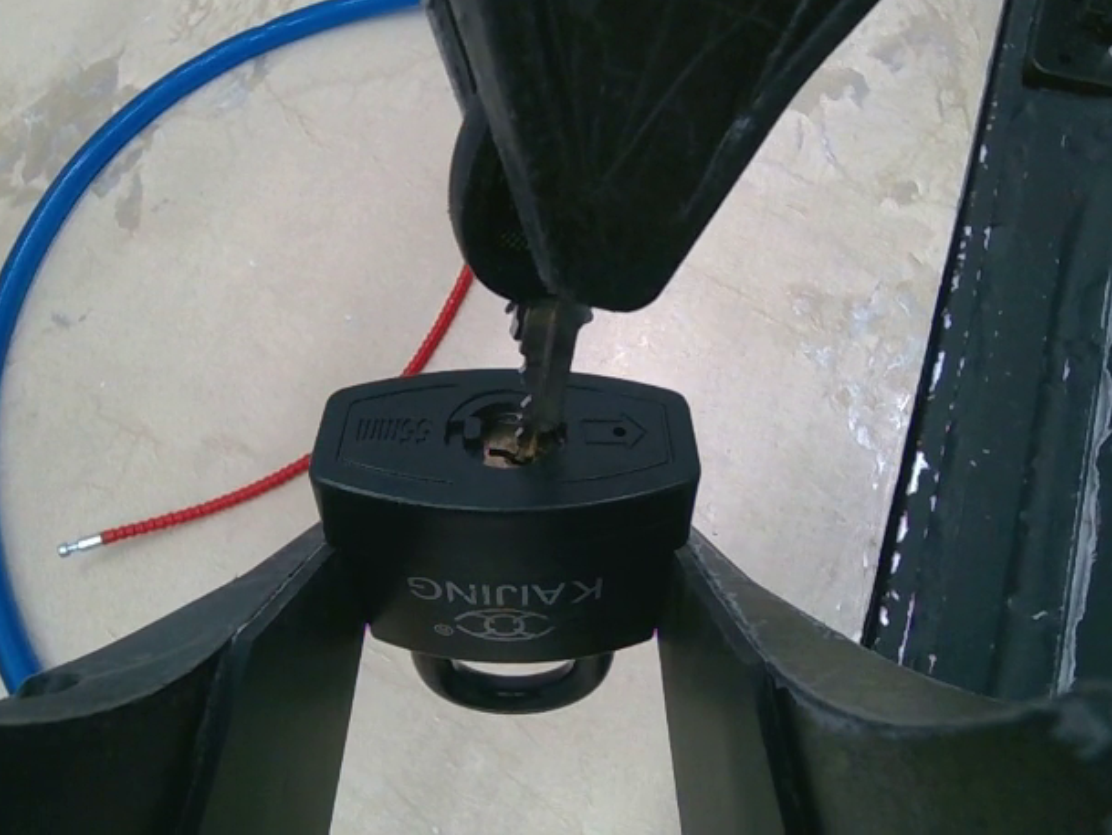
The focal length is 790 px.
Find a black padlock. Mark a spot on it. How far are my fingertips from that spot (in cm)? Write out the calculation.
Where the fingertips would meet: at (512, 532), depth ≈ 14.8 cm
Black padlock: at (506, 550), depth ≈ 11.1 cm
Forward = object depth − fingertip depth = 11.1 − 14.8 = -3.7 cm
Right of the fingertips ≈ 0.1 cm
Down from the fingertips ≈ -0.3 cm
Total distance = √(forward² + right² + down²) = √((-3.7)² + 0.1² + (-0.3)²) = 3.7 cm
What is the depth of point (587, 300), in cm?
8.2
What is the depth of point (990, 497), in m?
0.296
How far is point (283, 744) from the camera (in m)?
0.095
